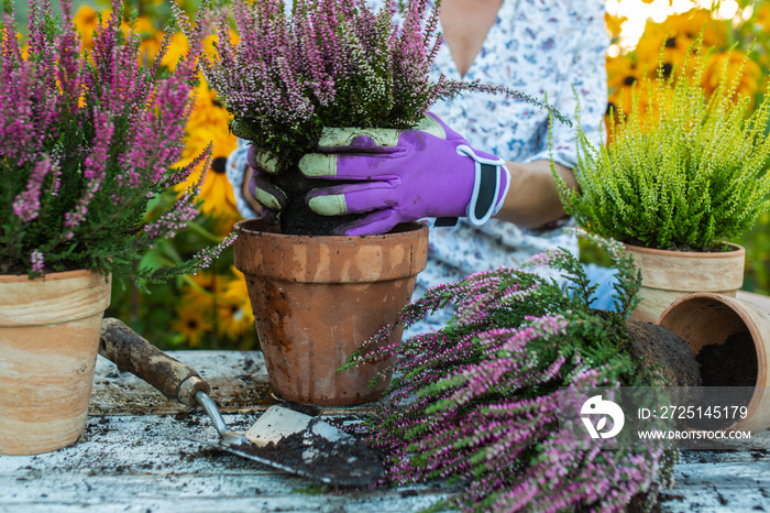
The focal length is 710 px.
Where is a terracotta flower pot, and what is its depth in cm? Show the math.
Location: (327, 305)
Opposite edges: (283, 397), (360, 237)
Size in the image = √((360 − 283)² + (397 − 237)²) = 178 px
Physical size ≈ 15.3 cm
Depth = focal length × physical size ÷ size in the image = 710 × 15.3 ÷ 178 = 61.0 cm
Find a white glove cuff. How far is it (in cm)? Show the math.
Location: (486, 186)
Opposite edges: (485, 156), (486, 220)
Size in the image = √((486 − 485)² + (220 − 156)²) = 64 px
Physical size ≈ 6.4 cm
Depth = focal length × physical size ÷ size in the image = 710 × 6.4 ÷ 64 = 71.0 cm
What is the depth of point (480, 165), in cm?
69.9
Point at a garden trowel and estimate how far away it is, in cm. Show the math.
Location: (268, 430)
Opposite edges: (99, 342), (372, 481)
Size in the image = √((372 − 99)² + (481 − 342)²) = 306 px
Physical size ≈ 23.1 cm
Depth = focal length × physical size ÷ size in the image = 710 × 23.1 ÷ 306 = 53.6 cm
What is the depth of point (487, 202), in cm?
71.1
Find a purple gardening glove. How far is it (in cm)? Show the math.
Location: (403, 177)
Opposite edges: (299, 168), (508, 179)
Size in the image = √((508 − 299)² + (179 − 168)²) = 209 px
Physical size ≈ 18.9 cm
Depth = focal length × physical size ÷ size in the image = 710 × 18.9 ÷ 209 = 64.2 cm
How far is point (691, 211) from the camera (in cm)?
63.5
